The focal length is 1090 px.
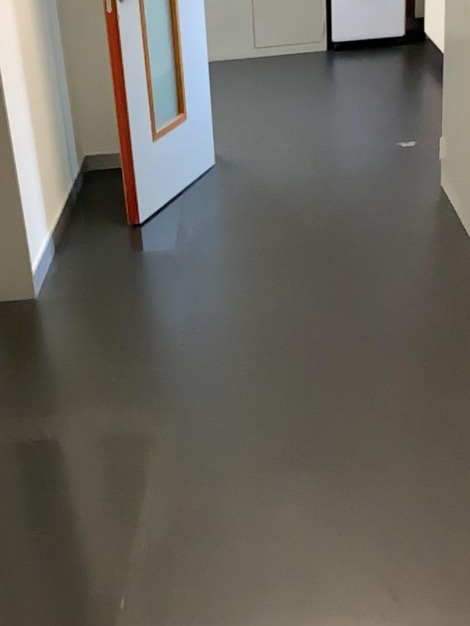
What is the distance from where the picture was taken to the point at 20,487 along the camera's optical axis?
9.14ft

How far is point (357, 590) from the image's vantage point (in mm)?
2311

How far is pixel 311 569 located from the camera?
2.39m

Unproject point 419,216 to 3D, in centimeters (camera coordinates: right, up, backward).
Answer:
(74, 39, -448)

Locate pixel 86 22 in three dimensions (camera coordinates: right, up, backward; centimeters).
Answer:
(-65, 127, -478)

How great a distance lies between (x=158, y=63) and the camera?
15.5 ft

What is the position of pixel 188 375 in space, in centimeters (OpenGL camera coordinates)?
(-14, -19, -331)

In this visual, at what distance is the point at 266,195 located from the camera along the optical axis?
190 inches

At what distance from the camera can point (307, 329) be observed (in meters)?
3.54

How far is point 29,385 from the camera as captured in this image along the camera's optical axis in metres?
3.31

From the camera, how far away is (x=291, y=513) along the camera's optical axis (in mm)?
2602

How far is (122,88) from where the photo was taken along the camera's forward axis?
14.4ft
